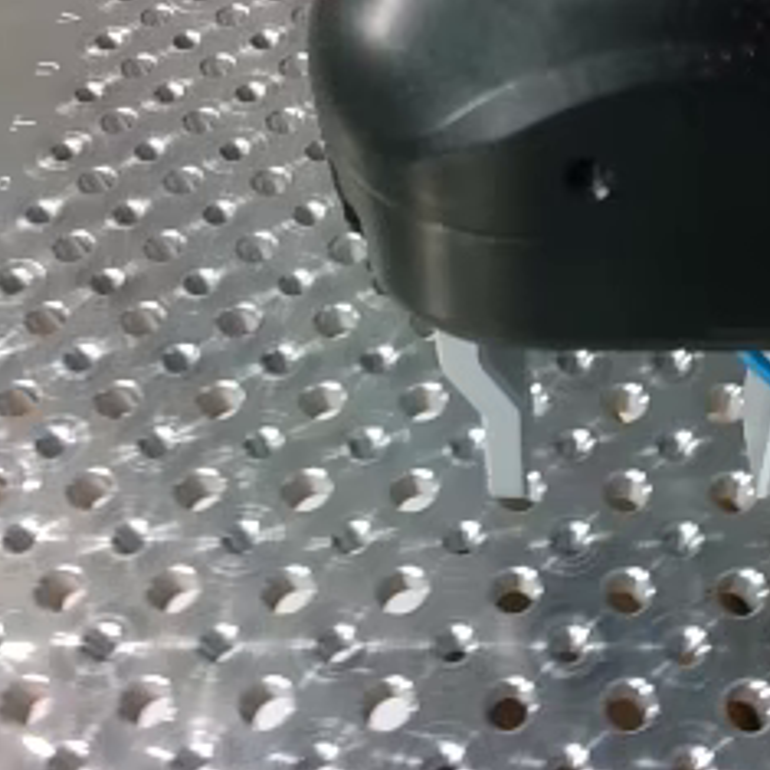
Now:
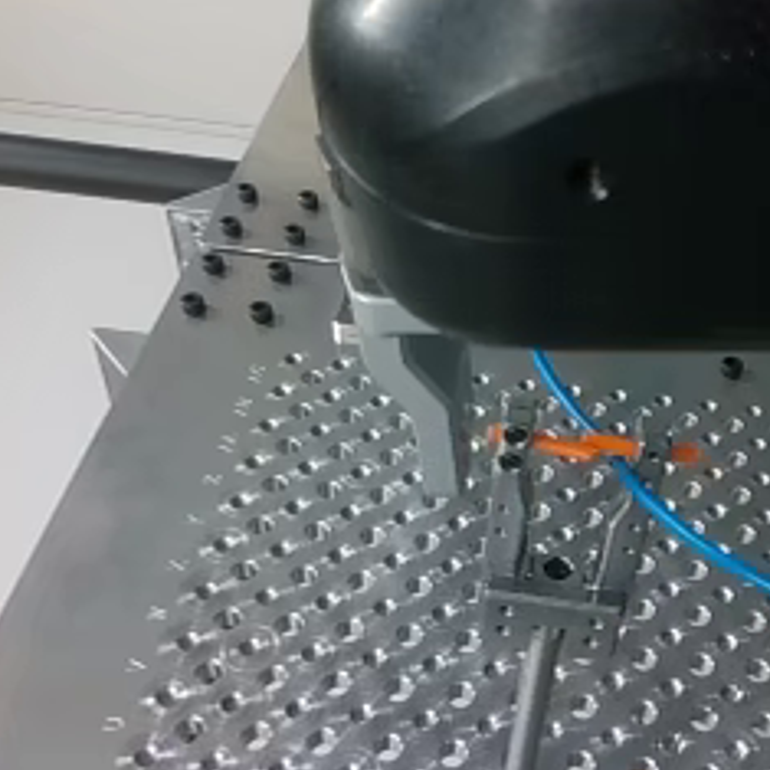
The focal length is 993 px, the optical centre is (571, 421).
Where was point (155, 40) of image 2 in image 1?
out of view
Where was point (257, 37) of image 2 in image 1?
out of view
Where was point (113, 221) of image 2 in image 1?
out of view
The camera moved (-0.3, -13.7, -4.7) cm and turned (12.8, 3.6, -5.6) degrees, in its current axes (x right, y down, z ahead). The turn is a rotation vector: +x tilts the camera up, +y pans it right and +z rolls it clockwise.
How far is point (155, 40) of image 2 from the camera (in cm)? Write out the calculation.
Same point in image 1: out of view, so can't triangulate
Depth ≈ 168.1 cm
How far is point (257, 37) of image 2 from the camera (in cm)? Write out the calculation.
Same point in image 1: out of view, so can't triangulate
Depth ≈ 167.8 cm
